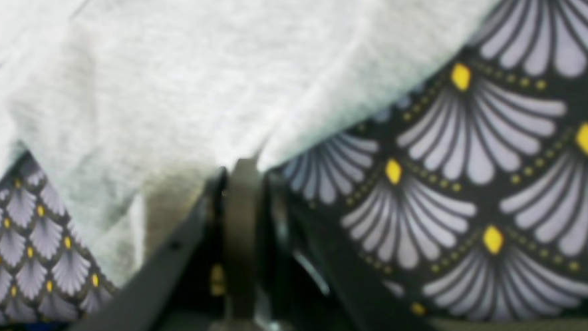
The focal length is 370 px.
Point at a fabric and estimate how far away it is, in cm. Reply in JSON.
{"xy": [498, 190], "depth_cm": 8.5}
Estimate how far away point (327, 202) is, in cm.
10.6
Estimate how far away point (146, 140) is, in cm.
13.7
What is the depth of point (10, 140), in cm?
20.2
